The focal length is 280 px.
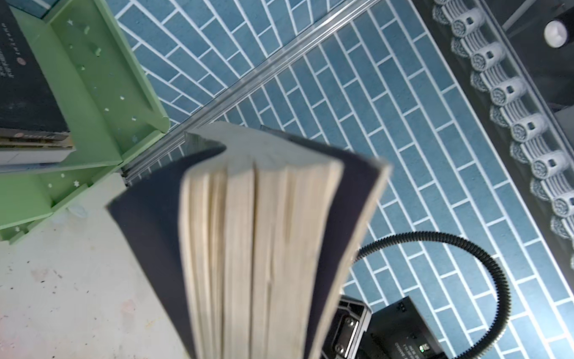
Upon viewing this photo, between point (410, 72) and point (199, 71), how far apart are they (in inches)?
18.78

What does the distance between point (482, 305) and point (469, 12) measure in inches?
23.23

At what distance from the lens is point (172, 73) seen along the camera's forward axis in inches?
23.50

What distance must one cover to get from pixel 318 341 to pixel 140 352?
67.0cm

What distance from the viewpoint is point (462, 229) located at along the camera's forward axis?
2.189 feet

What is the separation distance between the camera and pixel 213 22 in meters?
0.54

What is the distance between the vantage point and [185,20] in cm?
50.4

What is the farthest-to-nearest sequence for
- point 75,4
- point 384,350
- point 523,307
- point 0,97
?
point 523,307, point 75,4, point 384,350, point 0,97

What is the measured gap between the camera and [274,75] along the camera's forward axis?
763 millimetres

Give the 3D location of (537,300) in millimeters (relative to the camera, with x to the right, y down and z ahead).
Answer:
(517, 239, 635)

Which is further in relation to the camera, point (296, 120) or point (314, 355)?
point (296, 120)

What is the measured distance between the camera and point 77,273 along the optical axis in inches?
19.94

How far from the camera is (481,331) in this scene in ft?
2.13

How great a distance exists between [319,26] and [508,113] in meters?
0.44

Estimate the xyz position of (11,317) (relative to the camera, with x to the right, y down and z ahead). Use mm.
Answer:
(-429, 199, 374)

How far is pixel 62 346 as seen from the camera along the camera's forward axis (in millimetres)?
420

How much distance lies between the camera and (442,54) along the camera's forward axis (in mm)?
694

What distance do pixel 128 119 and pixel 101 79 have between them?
0.06m

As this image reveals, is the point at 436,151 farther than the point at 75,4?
Yes

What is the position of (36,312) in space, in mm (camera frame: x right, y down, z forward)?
(-420, 207, 410)

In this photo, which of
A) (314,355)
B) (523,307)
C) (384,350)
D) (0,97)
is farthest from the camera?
(523,307)

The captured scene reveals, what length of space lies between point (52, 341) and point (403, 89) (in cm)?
84.1
